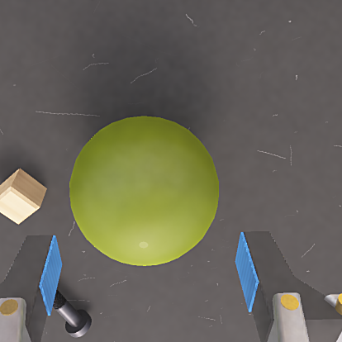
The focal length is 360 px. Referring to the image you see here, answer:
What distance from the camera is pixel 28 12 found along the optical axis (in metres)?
0.15

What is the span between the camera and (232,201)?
21.5 centimetres

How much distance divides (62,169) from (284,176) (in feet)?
0.40

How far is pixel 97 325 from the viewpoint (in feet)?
0.93

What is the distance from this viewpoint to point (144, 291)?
0.857 ft

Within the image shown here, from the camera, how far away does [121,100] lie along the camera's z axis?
174mm

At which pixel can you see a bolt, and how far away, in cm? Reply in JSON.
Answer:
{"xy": [73, 317], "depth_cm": 25.5}

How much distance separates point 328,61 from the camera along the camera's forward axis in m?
0.17

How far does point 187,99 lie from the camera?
176mm

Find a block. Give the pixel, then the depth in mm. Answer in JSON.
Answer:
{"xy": [18, 197], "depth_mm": 181}

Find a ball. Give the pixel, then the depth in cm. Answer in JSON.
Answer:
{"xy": [144, 191], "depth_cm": 13.1}

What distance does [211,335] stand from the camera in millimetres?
299

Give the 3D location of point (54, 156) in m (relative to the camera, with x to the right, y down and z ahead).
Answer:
(-0.063, -0.008, 0.191)

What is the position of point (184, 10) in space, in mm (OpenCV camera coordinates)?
(6, -67, 152)

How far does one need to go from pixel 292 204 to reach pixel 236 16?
115mm
